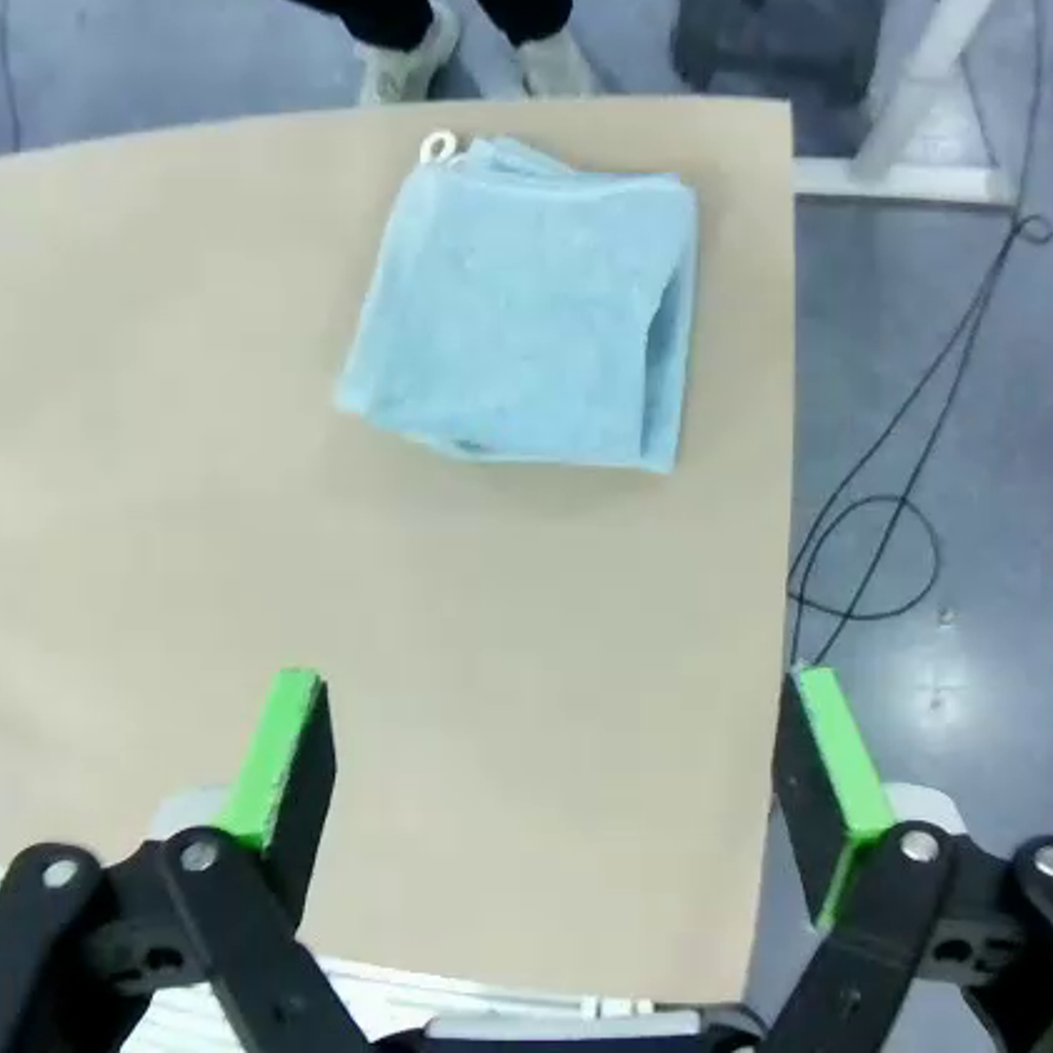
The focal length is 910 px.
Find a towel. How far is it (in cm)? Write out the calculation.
Location: (529, 303)
Edge pixels: (375, 274), (685, 343)
Size in the image = √((685 − 375)² + (343 − 274)²) = 318 px
True size ≈ 18.9 cm
Depth = focal length × true size / size in the image = 910 × 18.9 / 318 = 54.1 cm
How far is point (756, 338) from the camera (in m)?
0.538
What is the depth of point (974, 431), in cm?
133.7
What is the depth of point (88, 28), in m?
1.643
